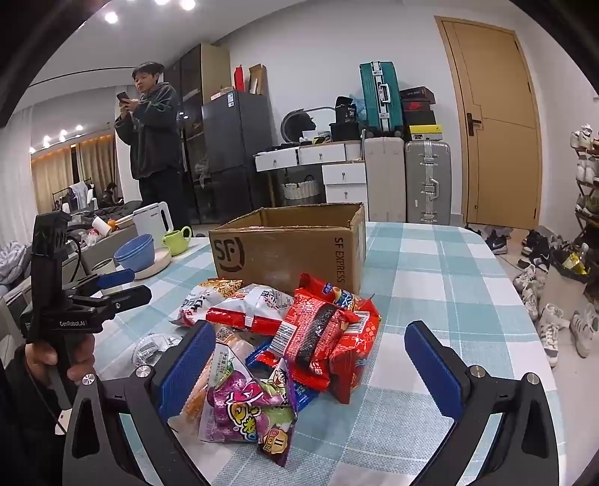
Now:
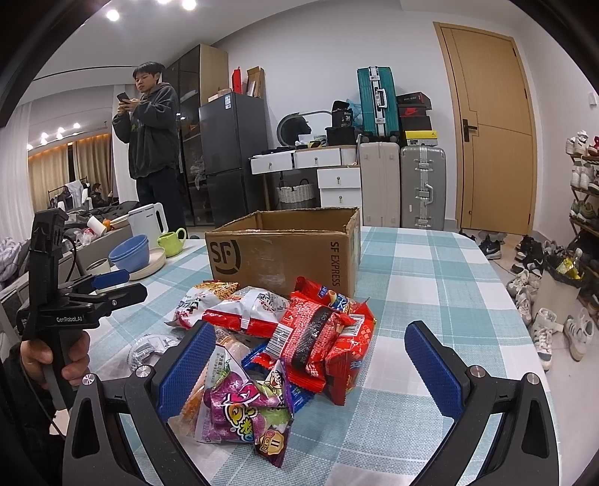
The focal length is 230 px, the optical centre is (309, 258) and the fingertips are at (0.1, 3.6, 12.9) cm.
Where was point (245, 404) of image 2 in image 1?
[248, 403]
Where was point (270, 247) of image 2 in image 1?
[273, 244]
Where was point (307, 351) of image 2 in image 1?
[310, 349]
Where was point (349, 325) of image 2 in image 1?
[353, 322]
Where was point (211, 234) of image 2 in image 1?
[215, 231]
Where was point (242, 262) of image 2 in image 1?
[246, 259]
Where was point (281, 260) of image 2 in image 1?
[285, 256]
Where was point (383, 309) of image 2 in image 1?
[389, 306]
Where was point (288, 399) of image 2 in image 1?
[291, 398]
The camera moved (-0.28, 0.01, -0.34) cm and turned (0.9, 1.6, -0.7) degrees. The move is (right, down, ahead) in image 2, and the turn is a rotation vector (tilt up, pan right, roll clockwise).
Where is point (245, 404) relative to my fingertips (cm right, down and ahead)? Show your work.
Same point in image 1: (248, 403)
Lens distortion: too large to triangulate
Estimated depth ≈ 14.5 cm
Right of the camera ≈ -4.9 cm
Down from the camera ≈ 11.1 cm
From the fingertips = (right, down, depth) − fingertips = (-4.9, 11.1, 14.5) − (0.1, 3.6, 12.9) = (-5.0, 7.5, 1.6) cm
Would the fingertips close on that exact spot? no
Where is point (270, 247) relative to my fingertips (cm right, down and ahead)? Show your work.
Same point in image 1: (273, 244)
Lens distortion: small
Corrected for the turn = (273, 244) rotated by (-0.9, -1.6, 0.7) degrees = (267, 247)
Disparity in x = 267 − 270 = -3 px, too small to triangulate
Estimated depth ≈ 30.2 cm
Right of the camera ≈ -5.3 cm
Down from the camera ≈ -1.5 cm
From the fingertips = (right, down, depth) − fingertips = (-5.3, -1.5, 30.2) − (0.1, 3.6, 12.9) = (-5.4, -5.1, 17.3) cm
Would the fingertips close on that exact spot? no
